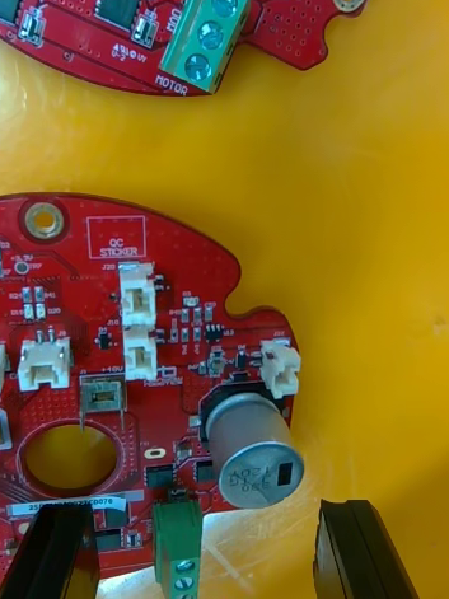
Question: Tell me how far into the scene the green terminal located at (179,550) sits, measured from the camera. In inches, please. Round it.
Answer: 4 inches from the camera.

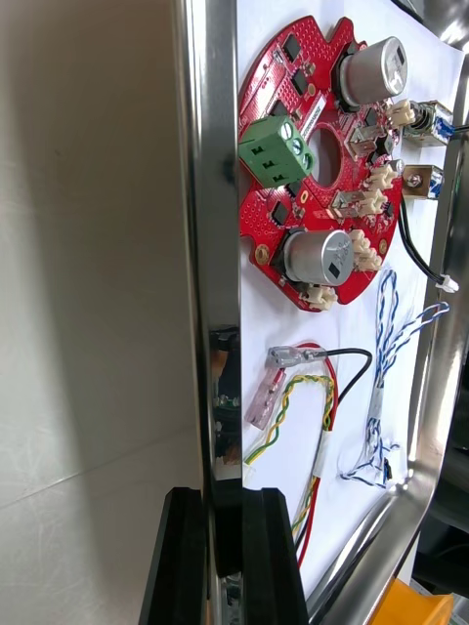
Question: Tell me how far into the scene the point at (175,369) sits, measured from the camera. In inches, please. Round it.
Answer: 6 inches from the camera.

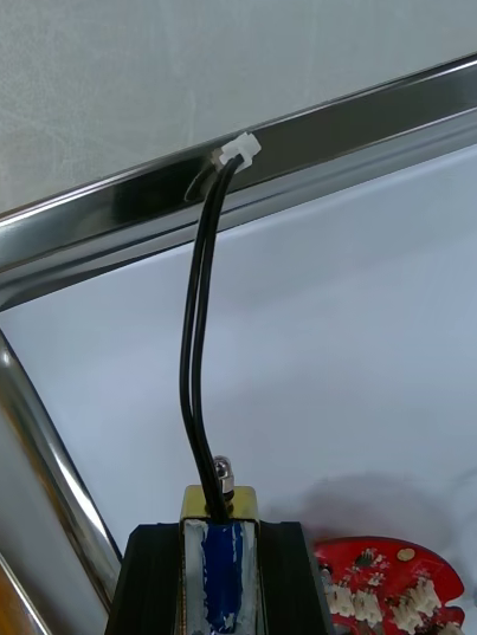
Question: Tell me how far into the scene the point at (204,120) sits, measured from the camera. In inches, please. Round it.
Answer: 5 inches from the camera.

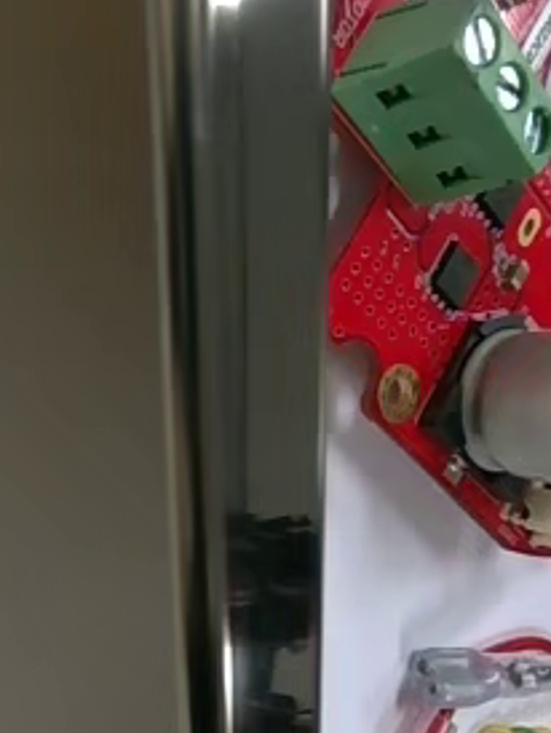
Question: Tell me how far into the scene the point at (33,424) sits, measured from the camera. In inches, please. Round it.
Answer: 5 inches from the camera.

